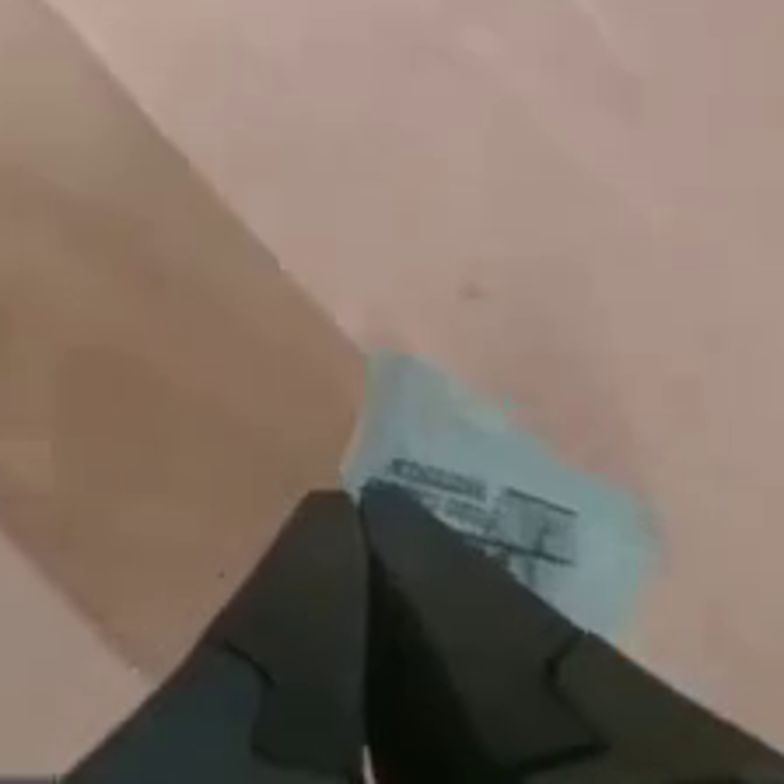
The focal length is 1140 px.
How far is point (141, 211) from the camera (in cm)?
13.9
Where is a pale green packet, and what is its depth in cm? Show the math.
Location: (446, 449)
Edge pixels: (362, 411), (646, 577)
Size in the image = √((646 - 362)² + (577 - 411)²) = 329 px
Physical size ≈ 4.3 cm
Distance = focal length · physical size / size in the image = 1140 · 4.3 / 329 = 14.9 cm
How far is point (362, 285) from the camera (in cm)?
14.0
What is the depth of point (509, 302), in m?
0.14
